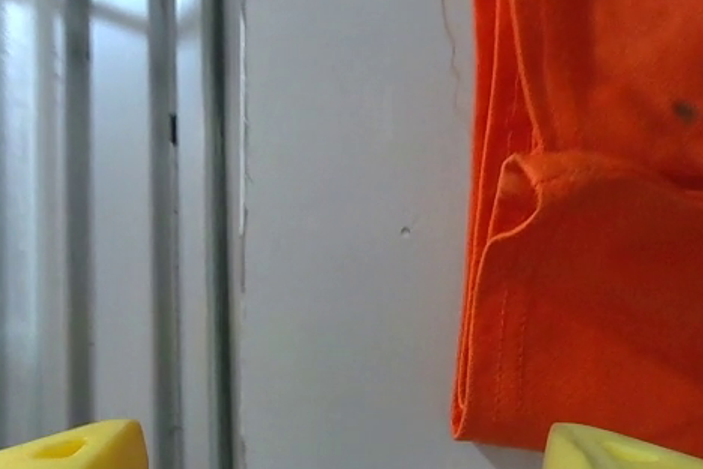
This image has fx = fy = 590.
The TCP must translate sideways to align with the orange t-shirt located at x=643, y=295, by 3.3 inches to the right.
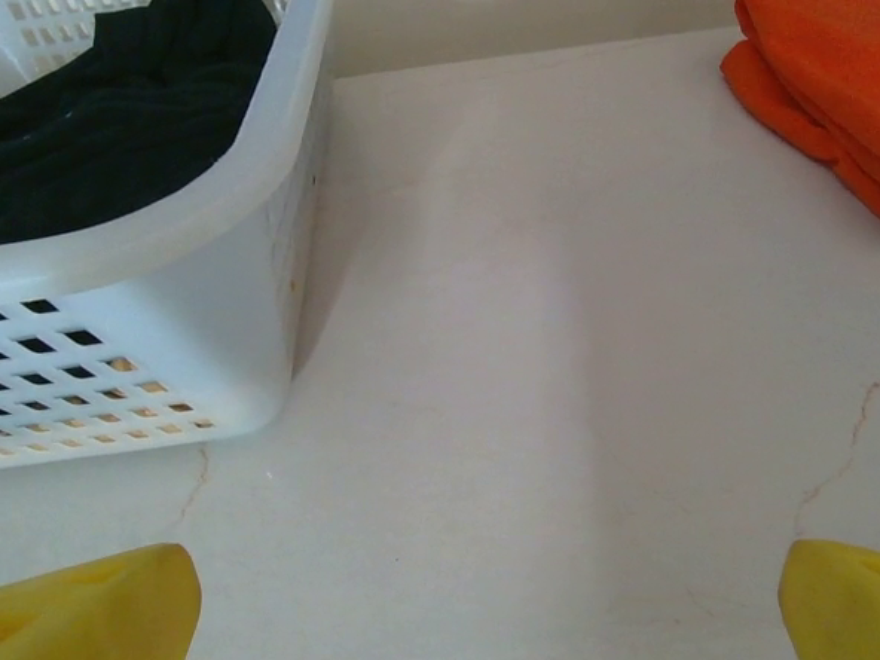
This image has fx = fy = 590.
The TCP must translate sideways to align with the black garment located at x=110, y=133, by 5.0 inches to the left.
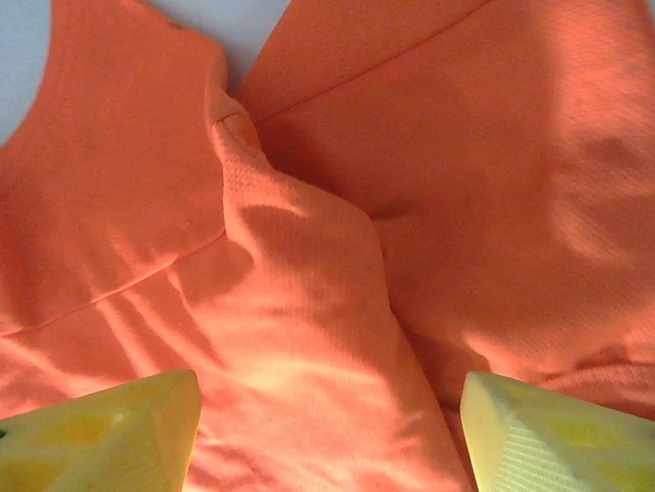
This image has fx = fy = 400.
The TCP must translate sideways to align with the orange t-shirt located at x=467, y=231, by 1.9 inches to the right.
